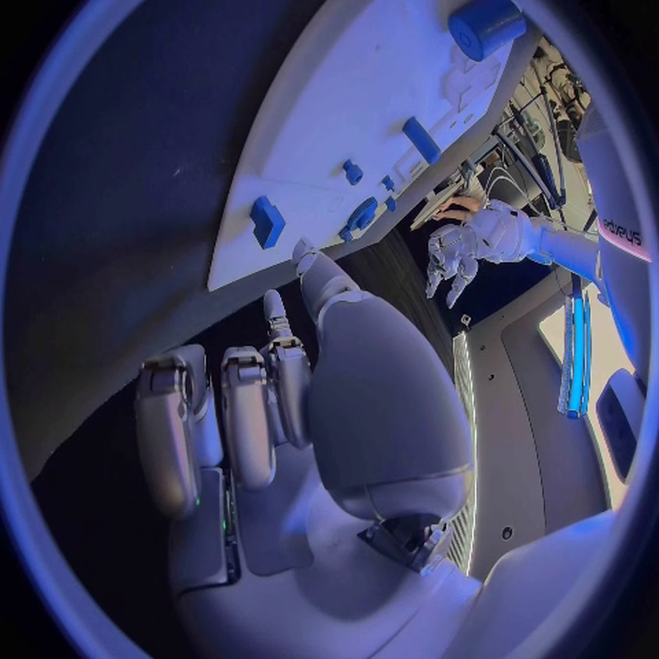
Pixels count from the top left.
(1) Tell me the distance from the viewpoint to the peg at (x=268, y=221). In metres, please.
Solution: 0.114 metres.
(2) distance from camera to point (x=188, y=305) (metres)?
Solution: 0.160 metres.
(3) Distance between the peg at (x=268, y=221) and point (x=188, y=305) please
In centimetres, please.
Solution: 11.9 centimetres.
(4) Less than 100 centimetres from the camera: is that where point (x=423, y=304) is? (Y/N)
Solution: N.
